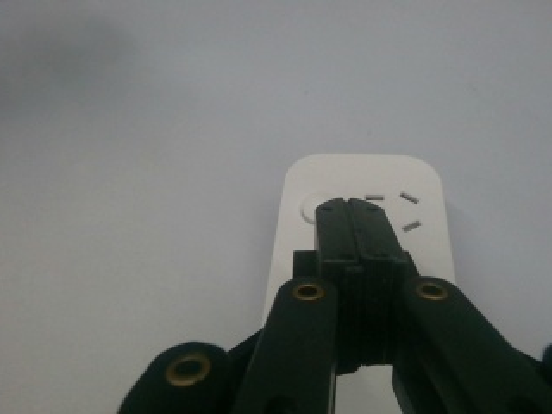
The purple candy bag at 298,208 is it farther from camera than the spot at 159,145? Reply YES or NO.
Not in this picture.

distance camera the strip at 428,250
143 mm.

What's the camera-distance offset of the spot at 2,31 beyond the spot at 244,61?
63 mm.

